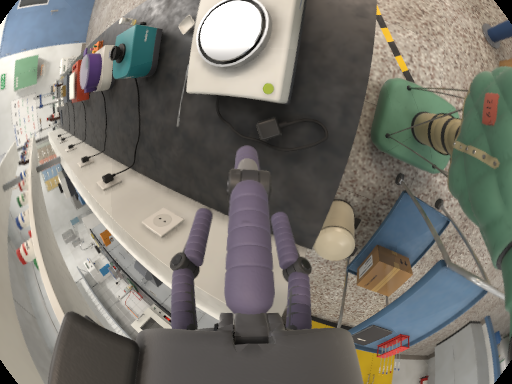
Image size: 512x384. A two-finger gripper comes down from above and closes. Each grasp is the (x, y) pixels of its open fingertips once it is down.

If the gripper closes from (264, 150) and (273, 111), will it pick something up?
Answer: Yes

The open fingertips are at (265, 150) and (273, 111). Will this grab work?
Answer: Yes

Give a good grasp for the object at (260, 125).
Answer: [[272, 113], [277, 152]]

